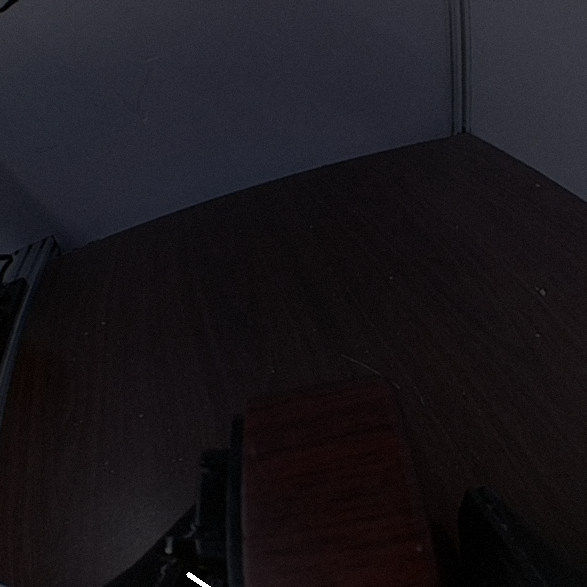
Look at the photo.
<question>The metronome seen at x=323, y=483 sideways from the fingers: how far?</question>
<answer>Left: 0.4 cm.</answer>
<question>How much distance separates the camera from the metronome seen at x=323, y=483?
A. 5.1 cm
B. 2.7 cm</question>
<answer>A. 5.1 cm</answer>
